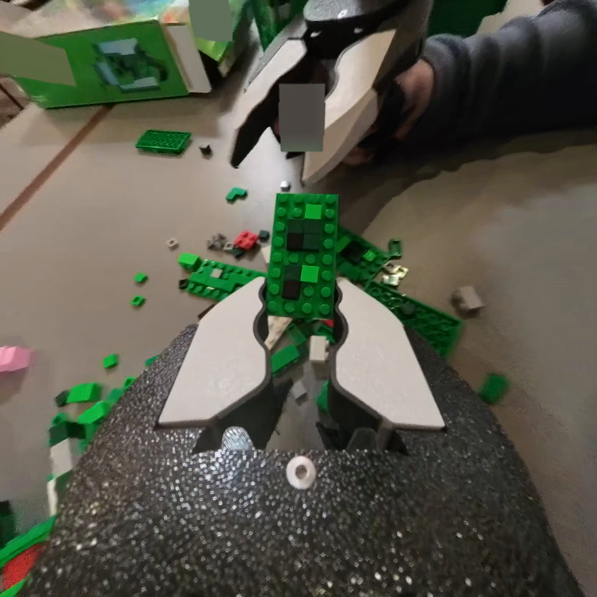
In this image, the depth of point (7, 299) is roughly 22.6 centimetres.
Depth comparison of point (340, 279) and point (471, 111): the farther is point (471, 111).
The distance between the camera and point (231, 322) comes out to 9.5 centimetres.
Relative to the camera, point (446, 288) sits at a depth of 17.8 centimetres.
From the camera's viewpoint, the farther of point (538, 121) and point (359, 527) is point (538, 121).
The actual distance between point (231, 322) and point (7, 299) is close to 27.1 centimetres.
A straight line from point (359, 527) to point (538, 121) would be 33.4 centimetres long.
